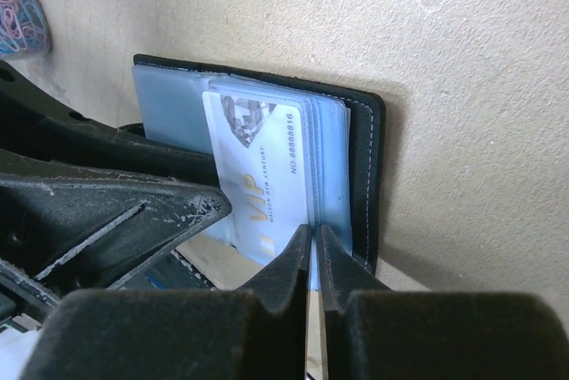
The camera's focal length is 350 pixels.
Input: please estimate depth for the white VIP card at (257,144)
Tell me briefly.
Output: The white VIP card at (257,144) sits about 142 millimetres away.
